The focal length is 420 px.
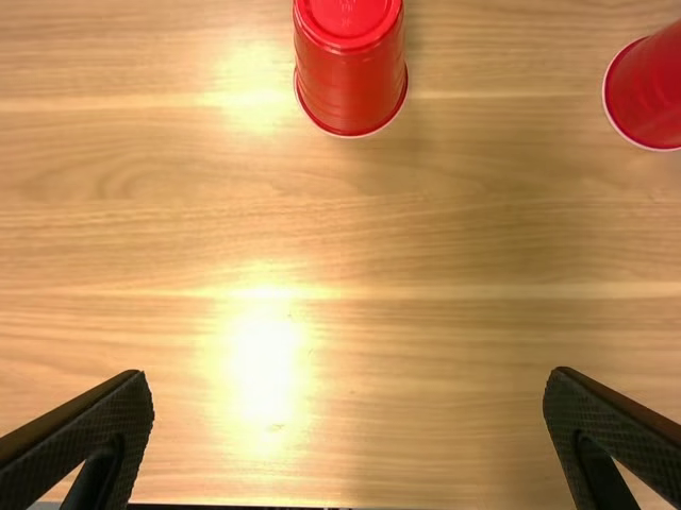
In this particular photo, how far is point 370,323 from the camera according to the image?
0.34 meters

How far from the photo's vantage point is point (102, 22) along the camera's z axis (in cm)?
35.2

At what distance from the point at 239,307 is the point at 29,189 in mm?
209

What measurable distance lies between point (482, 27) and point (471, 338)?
259 millimetres

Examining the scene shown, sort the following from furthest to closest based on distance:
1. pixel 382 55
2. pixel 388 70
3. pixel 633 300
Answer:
pixel 633 300 → pixel 388 70 → pixel 382 55

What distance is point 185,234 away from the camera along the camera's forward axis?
1.146 feet

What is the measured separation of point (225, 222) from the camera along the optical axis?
13.71 inches

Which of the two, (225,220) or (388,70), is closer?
(388,70)

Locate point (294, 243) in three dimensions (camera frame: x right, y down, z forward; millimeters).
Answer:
(-41, -8, 346)

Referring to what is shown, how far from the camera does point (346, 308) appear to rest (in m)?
0.34

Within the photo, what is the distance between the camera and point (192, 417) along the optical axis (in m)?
0.35

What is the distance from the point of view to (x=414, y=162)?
344 mm

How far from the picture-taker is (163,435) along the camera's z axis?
0.35 metres

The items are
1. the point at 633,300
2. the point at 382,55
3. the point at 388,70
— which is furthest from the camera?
the point at 633,300

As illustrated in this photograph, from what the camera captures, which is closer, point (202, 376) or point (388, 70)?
point (388, 70)

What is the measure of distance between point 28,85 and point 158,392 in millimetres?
286

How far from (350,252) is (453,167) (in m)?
0.11

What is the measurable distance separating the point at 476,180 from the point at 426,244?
0.07 m

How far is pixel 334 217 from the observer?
34.5cm

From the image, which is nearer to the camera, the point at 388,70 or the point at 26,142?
the point at 388,70

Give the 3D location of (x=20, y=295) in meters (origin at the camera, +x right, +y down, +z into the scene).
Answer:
(-0.278, 0.037, 0.354)

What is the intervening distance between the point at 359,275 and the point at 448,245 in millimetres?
77

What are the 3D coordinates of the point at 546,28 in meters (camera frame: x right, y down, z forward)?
(0.167, -0.187, 0.341)
